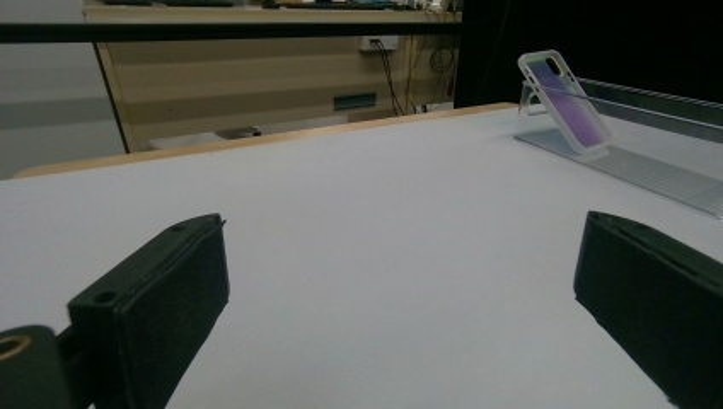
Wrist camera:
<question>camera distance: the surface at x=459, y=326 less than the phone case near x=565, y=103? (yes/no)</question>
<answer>yes</answer>
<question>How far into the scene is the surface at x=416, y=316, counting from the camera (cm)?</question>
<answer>The depth is 20.9 cm.</answer>
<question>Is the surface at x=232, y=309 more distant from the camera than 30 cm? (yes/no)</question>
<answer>no</answer>
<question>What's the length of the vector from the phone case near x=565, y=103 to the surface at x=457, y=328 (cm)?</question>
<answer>About 35.4 cm.</answer>
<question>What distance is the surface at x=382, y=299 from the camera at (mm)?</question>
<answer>The camera is 221 mm from the surface at x=382, y=299.</answer>
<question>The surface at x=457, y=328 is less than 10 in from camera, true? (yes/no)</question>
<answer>yes</answer>
